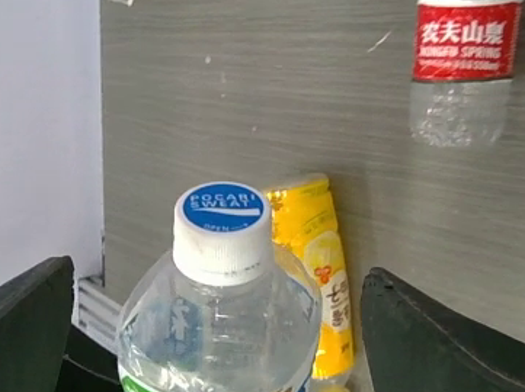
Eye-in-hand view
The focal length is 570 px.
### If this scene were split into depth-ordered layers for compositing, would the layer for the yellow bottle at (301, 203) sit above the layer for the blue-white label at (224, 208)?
No

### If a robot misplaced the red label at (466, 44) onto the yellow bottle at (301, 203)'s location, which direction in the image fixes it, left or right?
Right

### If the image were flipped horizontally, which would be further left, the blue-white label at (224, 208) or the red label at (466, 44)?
The red label

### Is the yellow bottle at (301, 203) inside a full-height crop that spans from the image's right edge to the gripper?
Yes

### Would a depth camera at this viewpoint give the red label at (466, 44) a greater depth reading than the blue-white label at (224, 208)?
Yes

